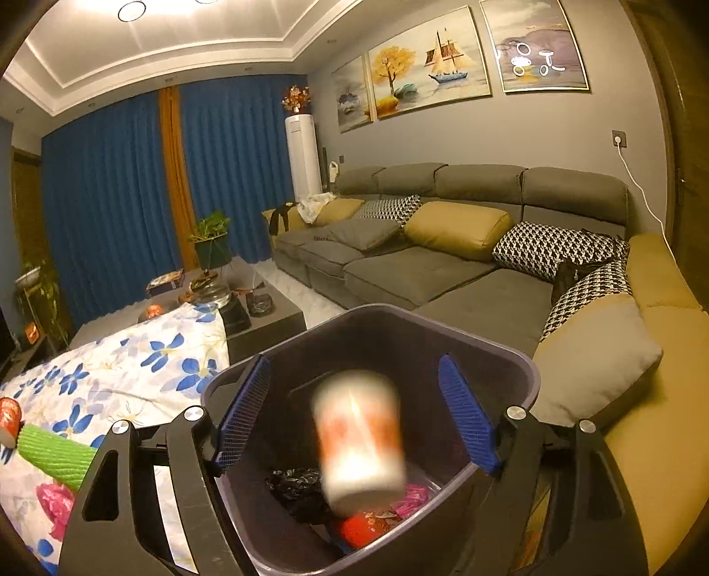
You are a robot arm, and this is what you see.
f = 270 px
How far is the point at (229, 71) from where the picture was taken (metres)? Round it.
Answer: About 2.18 metres
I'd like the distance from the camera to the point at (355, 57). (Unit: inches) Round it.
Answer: About 81 inches
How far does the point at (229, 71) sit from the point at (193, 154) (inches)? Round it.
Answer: About 44 inches
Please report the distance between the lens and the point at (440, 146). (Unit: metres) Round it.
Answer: About 1.80 metres
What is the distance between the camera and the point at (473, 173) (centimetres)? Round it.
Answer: About 149 centimetres
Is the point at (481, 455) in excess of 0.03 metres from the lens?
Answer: Yes
